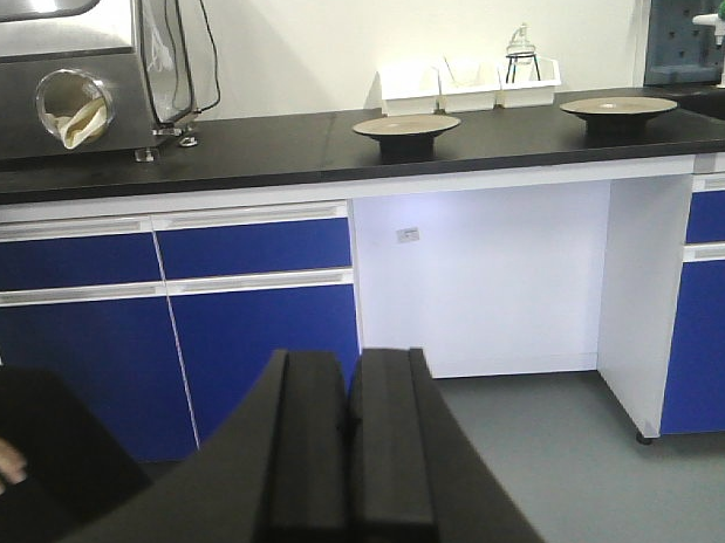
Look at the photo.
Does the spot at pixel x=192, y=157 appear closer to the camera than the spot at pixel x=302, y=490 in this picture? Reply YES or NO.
NO
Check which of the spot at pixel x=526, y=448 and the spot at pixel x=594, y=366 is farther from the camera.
the spot at pixel x=594, y=366
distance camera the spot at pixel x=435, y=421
0.3 ft
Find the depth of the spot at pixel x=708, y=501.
4.1 ft
